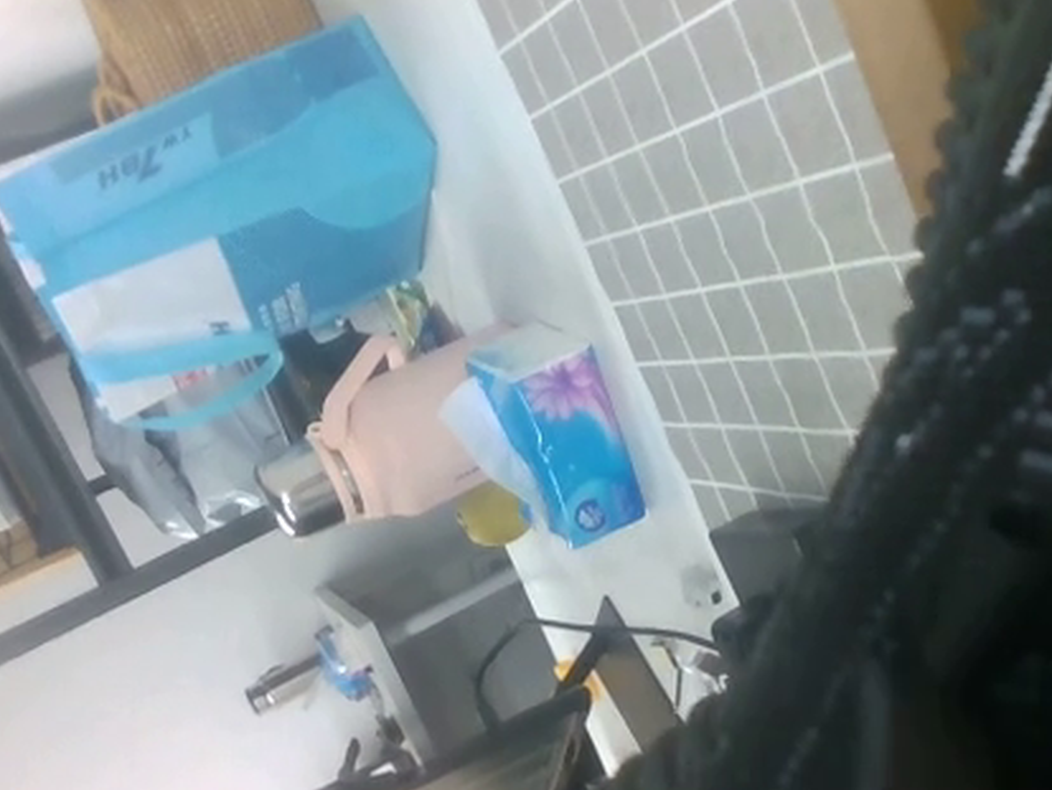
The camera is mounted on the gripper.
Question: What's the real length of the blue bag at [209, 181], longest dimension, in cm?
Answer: 29.9cm

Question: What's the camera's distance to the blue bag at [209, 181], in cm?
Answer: 110.0cm

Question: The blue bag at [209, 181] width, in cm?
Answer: 18.5cm

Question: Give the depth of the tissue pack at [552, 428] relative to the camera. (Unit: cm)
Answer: 103.0cm

